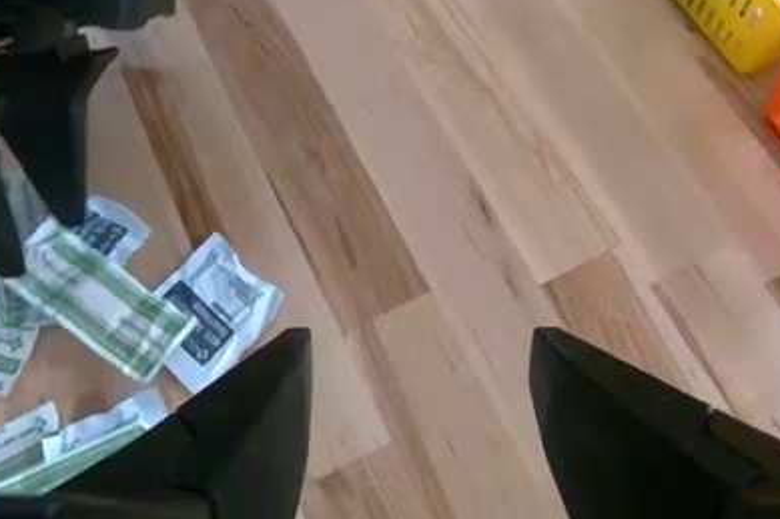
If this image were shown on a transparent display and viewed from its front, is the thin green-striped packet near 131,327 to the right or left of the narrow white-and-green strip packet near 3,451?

right

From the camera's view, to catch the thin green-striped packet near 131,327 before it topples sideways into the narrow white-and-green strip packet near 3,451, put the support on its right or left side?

left

